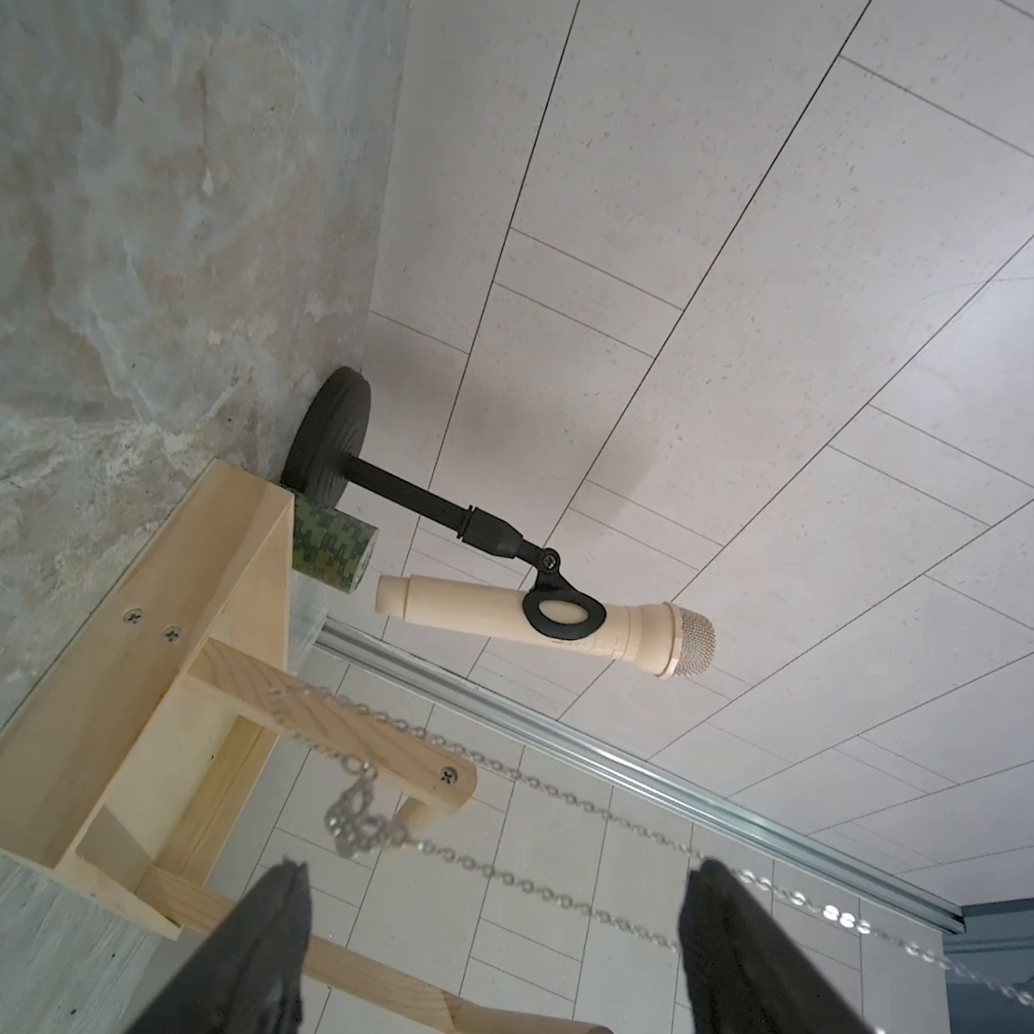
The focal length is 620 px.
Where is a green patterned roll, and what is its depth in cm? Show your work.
Location: (332, 539)
Edges: (312, 577), (339, 511)
Span in pixels = sqrt((339 - 312)^2 + (577 - 511)^2) = 71 px
Real span: about 3.6 cm
Distance = focal length * real span / span in pixels = 620 * 3.6 / 71 = 31.4 cm
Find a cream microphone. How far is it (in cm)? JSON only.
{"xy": [661, 636], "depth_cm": 40.9}
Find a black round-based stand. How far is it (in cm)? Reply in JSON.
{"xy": [332, 431], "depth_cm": 37.0}
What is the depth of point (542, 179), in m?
0.374
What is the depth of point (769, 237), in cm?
36.2
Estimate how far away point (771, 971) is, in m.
0.068
